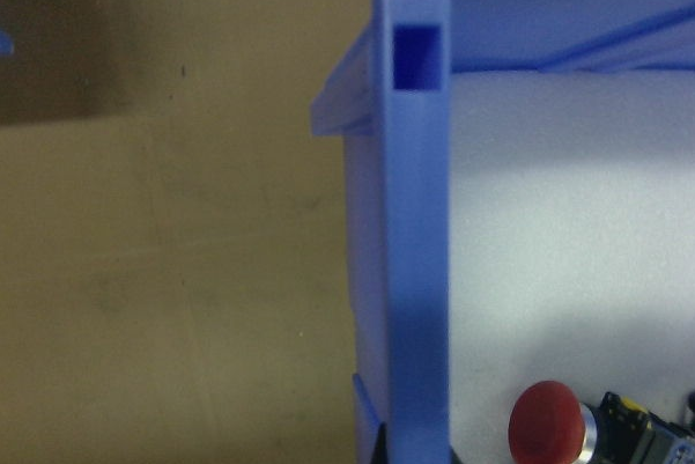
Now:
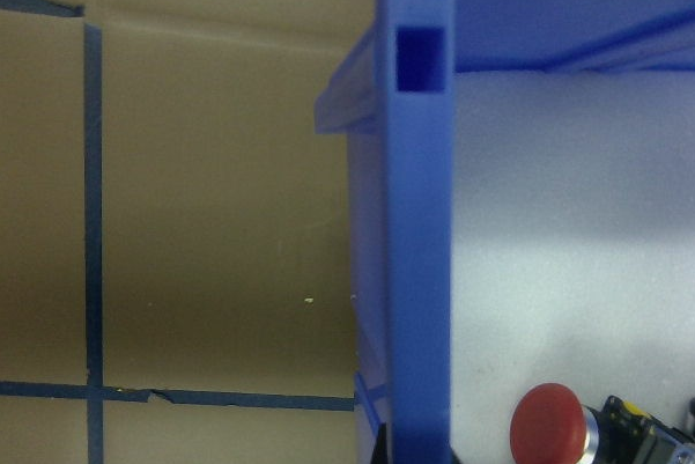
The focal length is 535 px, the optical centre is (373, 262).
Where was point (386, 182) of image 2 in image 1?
moved
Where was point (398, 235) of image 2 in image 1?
moved
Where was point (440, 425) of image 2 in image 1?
moved
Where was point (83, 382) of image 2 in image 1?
out of view
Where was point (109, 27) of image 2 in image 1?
out of view
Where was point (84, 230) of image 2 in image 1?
out of view
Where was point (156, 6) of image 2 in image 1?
out of view
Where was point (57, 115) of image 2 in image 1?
out of view
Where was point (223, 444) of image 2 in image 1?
out of view
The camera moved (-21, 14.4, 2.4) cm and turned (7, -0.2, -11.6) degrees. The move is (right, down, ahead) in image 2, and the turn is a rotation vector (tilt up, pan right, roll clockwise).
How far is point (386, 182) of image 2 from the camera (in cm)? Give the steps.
In image 1: it moved, so can't triangulate
Depth ≈ 9.8 cm
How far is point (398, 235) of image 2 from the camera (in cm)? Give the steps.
In image 1: it moved, so can't triangulate
Depth ≈ 10.0 cm
